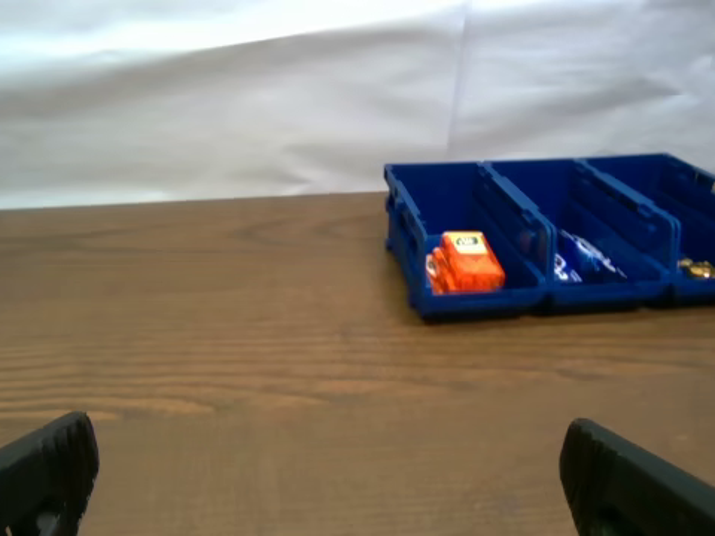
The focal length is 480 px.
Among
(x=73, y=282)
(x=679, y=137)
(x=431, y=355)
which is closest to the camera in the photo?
(x=431, y=355)

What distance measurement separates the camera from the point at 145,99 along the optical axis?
0.514 meters

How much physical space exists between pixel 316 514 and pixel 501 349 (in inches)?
7.46

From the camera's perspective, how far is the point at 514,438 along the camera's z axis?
30.3 cm

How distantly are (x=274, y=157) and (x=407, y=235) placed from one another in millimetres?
237

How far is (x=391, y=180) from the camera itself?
1.433 feet

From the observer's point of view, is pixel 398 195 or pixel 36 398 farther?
pixel 398 195

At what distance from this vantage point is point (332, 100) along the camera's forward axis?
0.546 m

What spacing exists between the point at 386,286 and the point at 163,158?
31.2 centimetres

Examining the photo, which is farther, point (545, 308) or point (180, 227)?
point (180, 227)

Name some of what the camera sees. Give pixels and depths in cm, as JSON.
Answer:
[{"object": "orange candy", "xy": [469, 261], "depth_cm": 39.4}, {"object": "white backdrop", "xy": [151, 90], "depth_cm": 51.0}]

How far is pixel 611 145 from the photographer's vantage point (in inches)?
24.79

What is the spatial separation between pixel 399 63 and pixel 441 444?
1.344 ft

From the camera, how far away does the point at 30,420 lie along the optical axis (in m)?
0.295

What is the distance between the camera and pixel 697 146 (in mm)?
650

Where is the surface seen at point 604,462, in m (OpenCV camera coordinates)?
(0.040, 0.031, 0.081)

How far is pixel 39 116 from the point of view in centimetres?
50.5

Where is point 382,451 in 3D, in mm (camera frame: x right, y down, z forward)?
(14, 110, 290)
